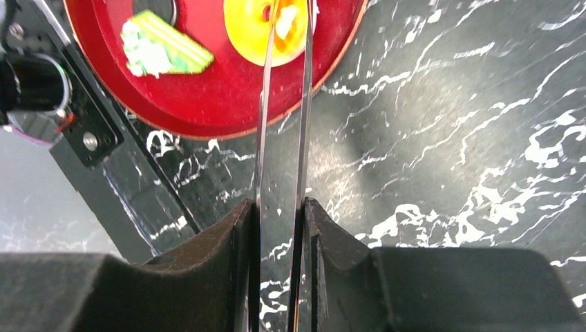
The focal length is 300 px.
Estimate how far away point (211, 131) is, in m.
0.291
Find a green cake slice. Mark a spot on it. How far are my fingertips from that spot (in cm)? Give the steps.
Where the fingertips would meet: at (277, 204), depth ≈ 14.9 cm
Green cake slice: at (162, 52), depth ≈ 25.9 cm
Forward = object depth - fingertip depth = 25.9 - 14.9 = 11.0 cm
Right of the fingertips ≈ -10.7 cm
Down from the fingertips ≈ -11.9 cm
Straight-line distance = √(forward² + right² + down²) = √(11.0² + (-10.7)² + (-11.9)²) = 19.4 cm
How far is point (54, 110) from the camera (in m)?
0.335
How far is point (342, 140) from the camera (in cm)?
27.4
